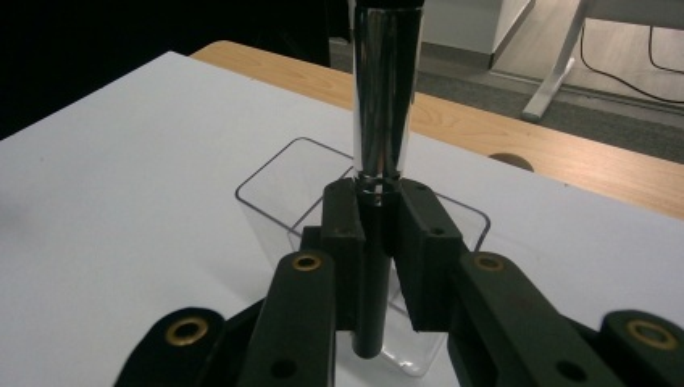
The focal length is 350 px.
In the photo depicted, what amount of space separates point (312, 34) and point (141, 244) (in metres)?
1.217

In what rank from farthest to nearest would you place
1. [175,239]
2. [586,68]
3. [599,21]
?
1. [599,21]
2. [586,68]
3. [175,239]

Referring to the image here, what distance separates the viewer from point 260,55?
578 millimetres

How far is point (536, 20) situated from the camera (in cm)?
185.9

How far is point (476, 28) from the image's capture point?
1.504 meters

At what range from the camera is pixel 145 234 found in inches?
12.59

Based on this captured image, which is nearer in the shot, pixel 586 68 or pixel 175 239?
pixel 175 239

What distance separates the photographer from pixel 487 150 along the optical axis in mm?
377

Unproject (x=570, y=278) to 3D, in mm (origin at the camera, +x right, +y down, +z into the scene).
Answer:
(166, 62, 252)

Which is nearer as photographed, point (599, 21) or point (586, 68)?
point (586, 68)

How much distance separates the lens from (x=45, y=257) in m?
0.315

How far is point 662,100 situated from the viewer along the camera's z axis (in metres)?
1.363

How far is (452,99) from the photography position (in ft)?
4.874

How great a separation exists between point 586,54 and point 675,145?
0.639 m

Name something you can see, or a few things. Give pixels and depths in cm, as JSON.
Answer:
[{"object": "makeup brush", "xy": [386, 97], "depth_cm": 7.8}]

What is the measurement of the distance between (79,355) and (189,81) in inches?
14.68

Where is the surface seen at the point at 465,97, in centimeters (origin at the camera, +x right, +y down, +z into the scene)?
(52.9, -40.8, 149.2)

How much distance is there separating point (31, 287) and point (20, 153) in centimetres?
22.4
